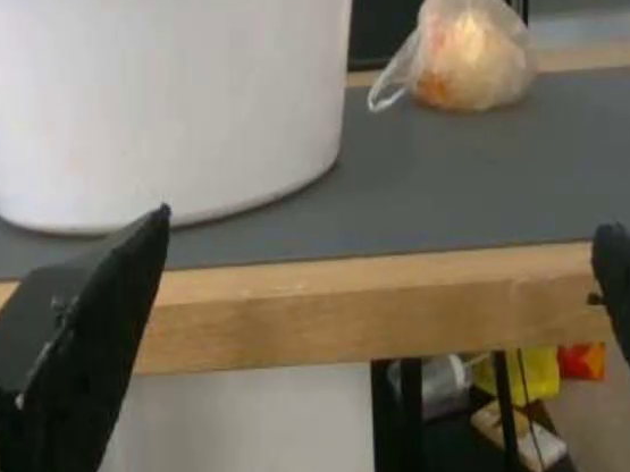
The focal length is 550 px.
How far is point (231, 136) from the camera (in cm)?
25.1
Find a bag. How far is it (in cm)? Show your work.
Location: (468, 61)
Endpoints: (409, 37), (516, 100)
Apparent size = √((516 − 409)² + (100 − 37)²) = 124 px
Actual size ≈ 9.2 cm
Depth = focal length × actual size ÷ apparent size = 550 × 9.2 ÷ 124 = 40.8 cm
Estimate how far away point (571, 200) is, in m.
0.253
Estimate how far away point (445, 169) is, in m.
0.309
